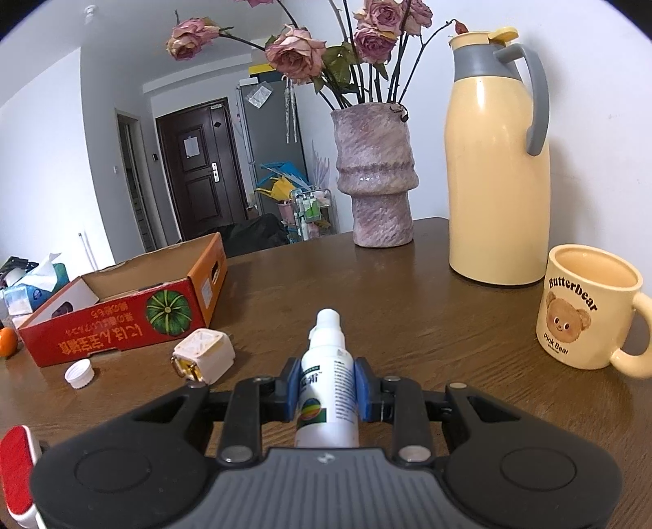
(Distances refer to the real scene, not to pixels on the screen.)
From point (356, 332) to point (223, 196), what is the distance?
4655 mm

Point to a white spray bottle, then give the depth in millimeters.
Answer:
(326, 394), 114 millimeters

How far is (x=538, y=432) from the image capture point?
0.179 feet

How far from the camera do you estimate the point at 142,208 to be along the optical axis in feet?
10.582

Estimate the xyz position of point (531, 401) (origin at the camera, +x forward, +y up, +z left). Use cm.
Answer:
(17.2, -7.8, -14.7)

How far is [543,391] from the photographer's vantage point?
0.176m

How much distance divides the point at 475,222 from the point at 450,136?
0.107 m

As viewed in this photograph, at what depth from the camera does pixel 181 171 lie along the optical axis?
403.0 cm

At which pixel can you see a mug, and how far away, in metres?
(587, 309), 0.161 metres

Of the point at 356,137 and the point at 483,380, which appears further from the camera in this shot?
the point at 356,137

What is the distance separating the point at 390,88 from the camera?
0.382m

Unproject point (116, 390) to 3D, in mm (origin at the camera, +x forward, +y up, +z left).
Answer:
(250, -101, 221)

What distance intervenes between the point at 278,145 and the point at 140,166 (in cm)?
212.0

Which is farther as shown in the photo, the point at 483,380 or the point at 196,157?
the point at 196,157

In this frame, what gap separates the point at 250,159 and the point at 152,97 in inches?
104.22

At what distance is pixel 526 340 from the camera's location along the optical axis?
0.231 metres

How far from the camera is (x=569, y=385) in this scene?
0.172 m

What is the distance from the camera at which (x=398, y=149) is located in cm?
42.3

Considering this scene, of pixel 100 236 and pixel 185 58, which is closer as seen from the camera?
pixel 185 58
